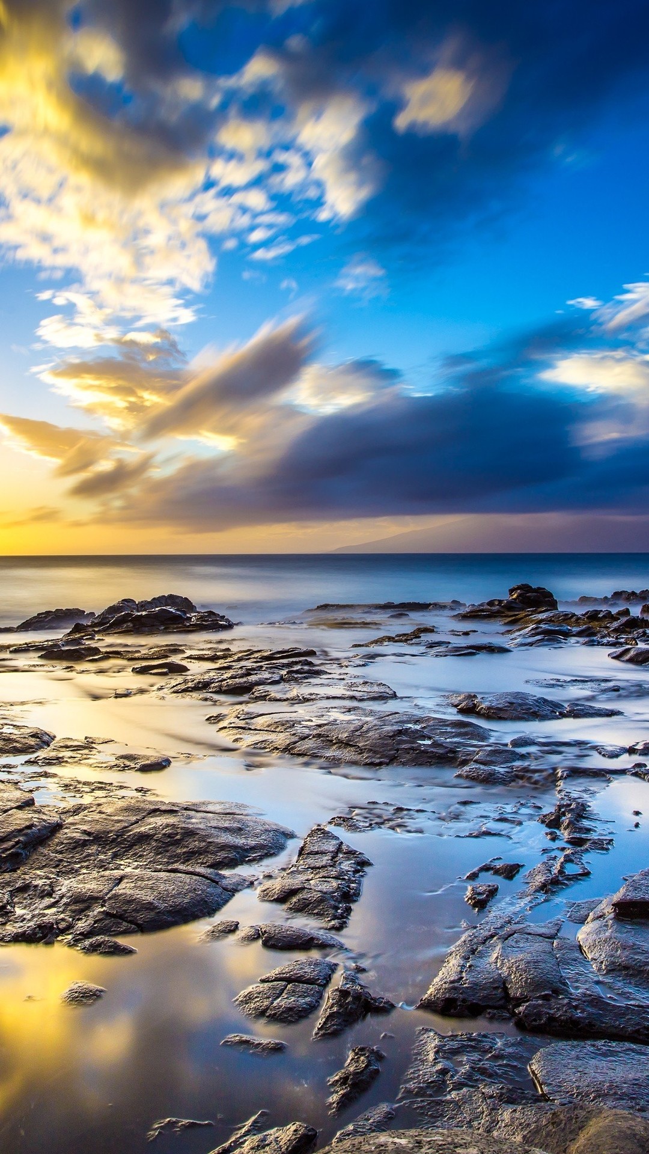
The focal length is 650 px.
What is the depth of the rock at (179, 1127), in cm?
264.1
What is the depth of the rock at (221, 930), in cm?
401.2
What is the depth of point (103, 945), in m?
3.82
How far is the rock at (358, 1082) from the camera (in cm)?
285.5
